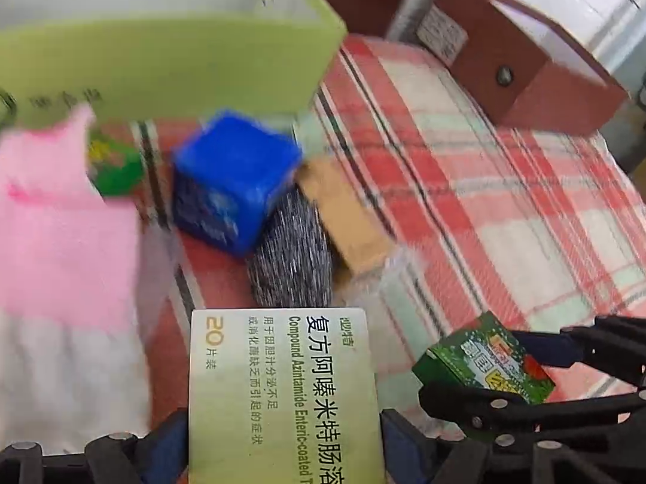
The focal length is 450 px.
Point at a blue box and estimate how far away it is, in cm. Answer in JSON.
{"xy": [233, 169], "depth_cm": 20.8}
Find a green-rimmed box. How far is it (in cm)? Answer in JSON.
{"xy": [140, 27], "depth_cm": 19.7}
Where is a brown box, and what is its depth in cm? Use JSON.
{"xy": [519, 64], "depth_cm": 36.2}
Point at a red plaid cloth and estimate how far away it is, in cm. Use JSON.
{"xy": [532, 229], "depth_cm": 37.0}
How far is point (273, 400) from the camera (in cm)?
14.1
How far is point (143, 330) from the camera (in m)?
0.215
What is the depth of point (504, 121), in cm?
40.9
